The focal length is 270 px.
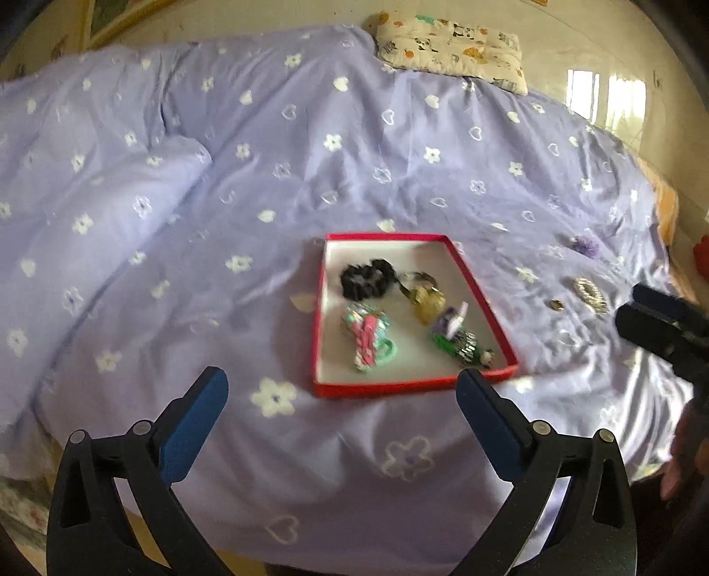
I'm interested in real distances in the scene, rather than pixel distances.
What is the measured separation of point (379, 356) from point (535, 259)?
1.246 feet

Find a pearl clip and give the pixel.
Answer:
[590,294]

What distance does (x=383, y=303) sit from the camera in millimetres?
358

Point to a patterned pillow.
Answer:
(451,48)

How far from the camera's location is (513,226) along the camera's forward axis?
506 mm

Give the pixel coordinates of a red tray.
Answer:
(414, 257)

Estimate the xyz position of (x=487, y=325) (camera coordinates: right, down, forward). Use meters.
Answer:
(0.180, 0.042, 0.304)

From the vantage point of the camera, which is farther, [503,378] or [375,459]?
[503,378]

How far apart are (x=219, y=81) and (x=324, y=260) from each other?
1.973 ft

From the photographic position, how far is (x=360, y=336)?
0.282 m

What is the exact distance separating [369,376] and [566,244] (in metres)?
0.578

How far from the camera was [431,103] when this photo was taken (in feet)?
1.766

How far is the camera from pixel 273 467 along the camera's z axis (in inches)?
7.36

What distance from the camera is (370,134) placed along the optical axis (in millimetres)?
566

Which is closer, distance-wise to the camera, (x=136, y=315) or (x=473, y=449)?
(x=473, y=449)

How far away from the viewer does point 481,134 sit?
0.559 m

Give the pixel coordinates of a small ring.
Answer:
(557, 304)

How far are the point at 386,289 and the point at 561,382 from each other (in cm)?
26.1

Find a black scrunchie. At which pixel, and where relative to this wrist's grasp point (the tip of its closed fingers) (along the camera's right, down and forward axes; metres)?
(367, 276), offset (0.037, -0.057, 0.257)

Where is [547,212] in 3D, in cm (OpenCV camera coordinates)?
(54.1, -21.0, 55.0)

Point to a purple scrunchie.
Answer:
[585,245]

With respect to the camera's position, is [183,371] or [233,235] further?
[233,235]

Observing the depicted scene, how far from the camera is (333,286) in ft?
1.272
